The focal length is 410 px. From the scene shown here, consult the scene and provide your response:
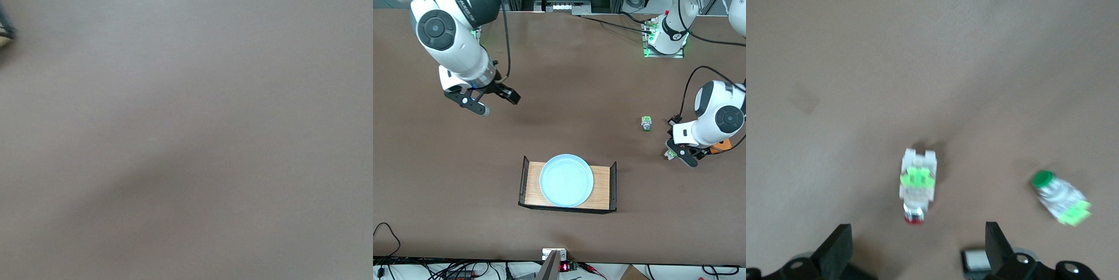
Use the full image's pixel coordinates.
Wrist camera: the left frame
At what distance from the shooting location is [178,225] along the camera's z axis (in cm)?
50.0

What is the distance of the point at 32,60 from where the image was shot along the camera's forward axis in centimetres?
44.2

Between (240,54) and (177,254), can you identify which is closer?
(240,54)

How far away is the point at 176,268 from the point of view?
1.679 feet

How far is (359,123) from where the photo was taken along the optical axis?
49.6 cm

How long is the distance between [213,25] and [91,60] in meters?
0.137

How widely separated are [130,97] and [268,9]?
0.175 m

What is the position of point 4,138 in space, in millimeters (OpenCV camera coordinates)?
(-214, -2, 456)

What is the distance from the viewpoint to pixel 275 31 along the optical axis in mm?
464

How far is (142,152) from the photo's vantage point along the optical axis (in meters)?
0.477

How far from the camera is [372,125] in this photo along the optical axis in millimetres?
498

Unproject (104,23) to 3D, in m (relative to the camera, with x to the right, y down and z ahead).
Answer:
(-0.090, -0.125, 0.443)

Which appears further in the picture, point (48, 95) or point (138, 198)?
point (138, 198)

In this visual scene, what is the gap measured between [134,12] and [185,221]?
25.0cm

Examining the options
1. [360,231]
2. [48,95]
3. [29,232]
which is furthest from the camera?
[360,231]

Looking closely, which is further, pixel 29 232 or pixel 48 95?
pixel 29 232

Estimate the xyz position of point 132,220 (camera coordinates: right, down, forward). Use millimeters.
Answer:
(-67, 100, 493)

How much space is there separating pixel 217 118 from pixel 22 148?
0.757ft

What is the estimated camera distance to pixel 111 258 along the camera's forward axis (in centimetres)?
50.0

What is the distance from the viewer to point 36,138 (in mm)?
460

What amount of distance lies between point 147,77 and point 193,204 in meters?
0.163

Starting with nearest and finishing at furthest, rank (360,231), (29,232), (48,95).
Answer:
(48,95)
(29,232)
(360,231)
